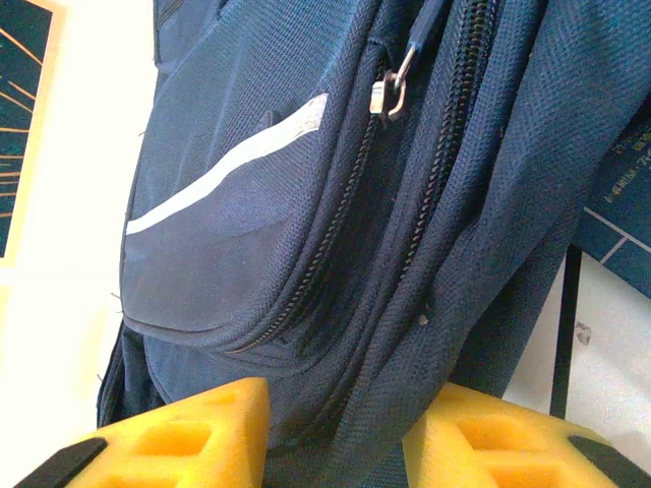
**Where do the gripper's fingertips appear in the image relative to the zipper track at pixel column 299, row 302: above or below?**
below

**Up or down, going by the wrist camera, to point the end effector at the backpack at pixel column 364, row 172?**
up

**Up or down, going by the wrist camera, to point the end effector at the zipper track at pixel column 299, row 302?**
up

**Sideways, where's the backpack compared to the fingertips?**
right: 0.6 centimeters

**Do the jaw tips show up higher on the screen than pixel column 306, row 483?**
yes

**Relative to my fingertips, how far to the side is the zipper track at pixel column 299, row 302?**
left: 0.8 centimeters

